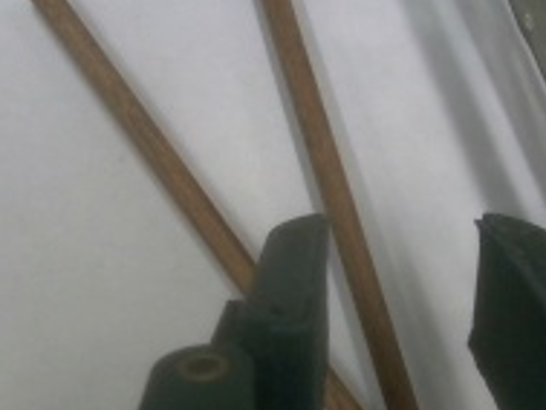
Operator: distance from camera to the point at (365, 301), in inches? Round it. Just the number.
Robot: 5
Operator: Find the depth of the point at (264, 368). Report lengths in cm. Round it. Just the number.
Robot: 7
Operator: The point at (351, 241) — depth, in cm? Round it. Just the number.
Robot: 14
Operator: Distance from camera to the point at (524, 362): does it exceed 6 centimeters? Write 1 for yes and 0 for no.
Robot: 1
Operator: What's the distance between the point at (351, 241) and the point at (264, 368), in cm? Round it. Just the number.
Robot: 7
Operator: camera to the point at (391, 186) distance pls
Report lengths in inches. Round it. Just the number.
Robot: 5
